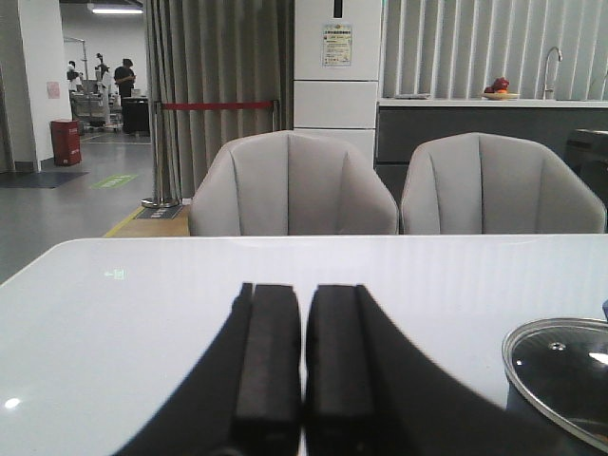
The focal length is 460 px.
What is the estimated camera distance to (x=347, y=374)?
0.281ft

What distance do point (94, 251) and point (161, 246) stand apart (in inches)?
4.09

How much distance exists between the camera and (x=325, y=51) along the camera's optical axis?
10.032 feet

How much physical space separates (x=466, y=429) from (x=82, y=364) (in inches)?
19.57

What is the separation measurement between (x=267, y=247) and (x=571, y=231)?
0.76 meters

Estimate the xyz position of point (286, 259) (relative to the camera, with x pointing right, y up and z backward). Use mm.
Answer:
(-30, -86, -758)

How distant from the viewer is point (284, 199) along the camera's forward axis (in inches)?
46.21

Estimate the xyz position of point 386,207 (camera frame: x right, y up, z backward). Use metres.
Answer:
(0.189, -0.001, -1.083)

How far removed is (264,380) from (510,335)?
0.34 m

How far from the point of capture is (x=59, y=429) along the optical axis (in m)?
0.39

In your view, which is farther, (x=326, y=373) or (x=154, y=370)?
(x=154, y=370)

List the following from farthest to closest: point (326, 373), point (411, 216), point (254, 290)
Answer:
point (411, 216) → point (254, 290) → point (326, 373)

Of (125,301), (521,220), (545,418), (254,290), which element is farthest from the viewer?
(521,220)

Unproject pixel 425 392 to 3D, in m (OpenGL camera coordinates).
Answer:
(0.019, -0.029, -0.074)

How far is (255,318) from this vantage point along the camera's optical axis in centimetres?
9.8

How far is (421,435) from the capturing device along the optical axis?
2.53 inches

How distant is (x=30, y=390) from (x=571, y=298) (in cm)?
64.7

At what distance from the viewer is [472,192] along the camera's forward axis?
1.20 meters

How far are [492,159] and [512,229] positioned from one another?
186 mm

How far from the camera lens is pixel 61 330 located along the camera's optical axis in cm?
54.1

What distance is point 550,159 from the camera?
116.7 cm

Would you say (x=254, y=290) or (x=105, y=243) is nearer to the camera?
(x=254, y=290)

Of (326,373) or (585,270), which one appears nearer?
(326,373)
